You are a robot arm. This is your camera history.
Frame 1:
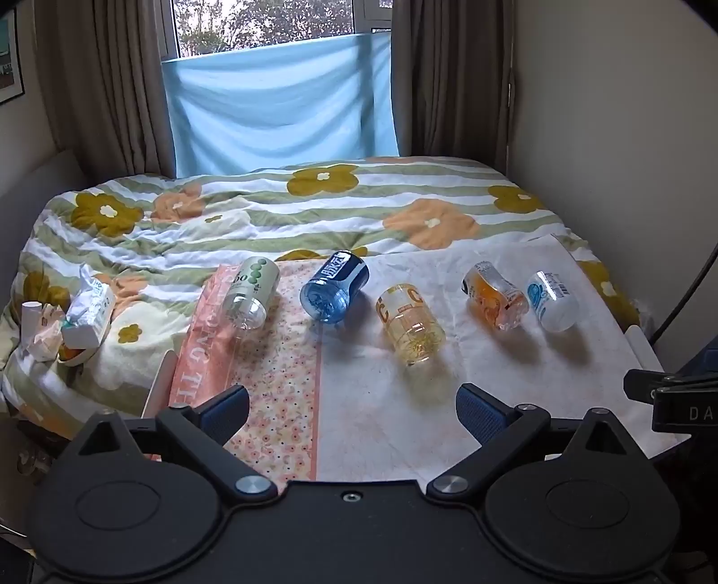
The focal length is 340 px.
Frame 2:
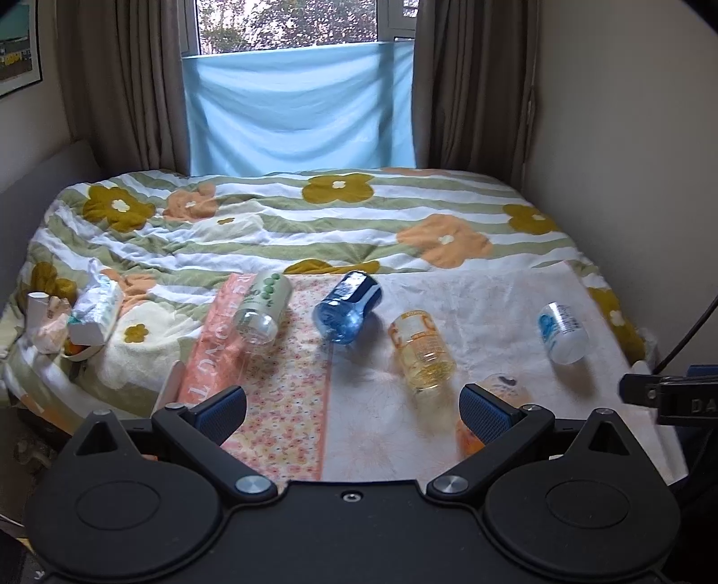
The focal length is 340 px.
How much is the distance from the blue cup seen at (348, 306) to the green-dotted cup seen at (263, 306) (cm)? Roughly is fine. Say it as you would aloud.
eleven centimetres
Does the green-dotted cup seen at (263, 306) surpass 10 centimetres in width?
no
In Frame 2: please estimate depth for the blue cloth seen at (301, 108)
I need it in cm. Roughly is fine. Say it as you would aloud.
one hundred thirty-six centimetres
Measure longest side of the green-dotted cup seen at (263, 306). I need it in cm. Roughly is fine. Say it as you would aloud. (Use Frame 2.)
ten centimetres
